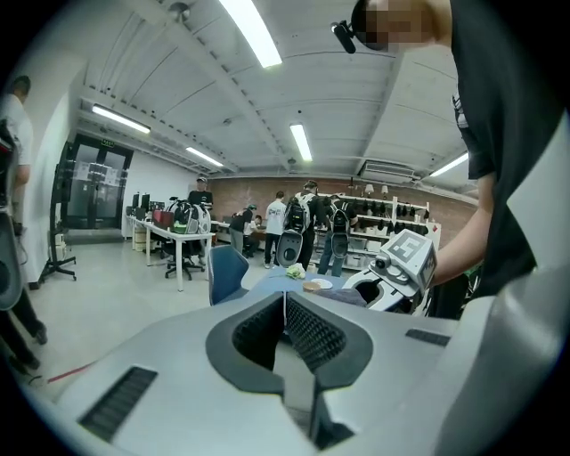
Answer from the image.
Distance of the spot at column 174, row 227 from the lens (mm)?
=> about 1405mm
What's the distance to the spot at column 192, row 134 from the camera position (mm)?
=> about 2573mm
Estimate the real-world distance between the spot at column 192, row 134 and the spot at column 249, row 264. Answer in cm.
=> about 353.6cm
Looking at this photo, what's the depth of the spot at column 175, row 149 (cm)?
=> about 295.9cm
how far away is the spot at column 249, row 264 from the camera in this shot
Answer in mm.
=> about 3137mm
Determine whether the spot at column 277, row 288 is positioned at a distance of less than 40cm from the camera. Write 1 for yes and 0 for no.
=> 0
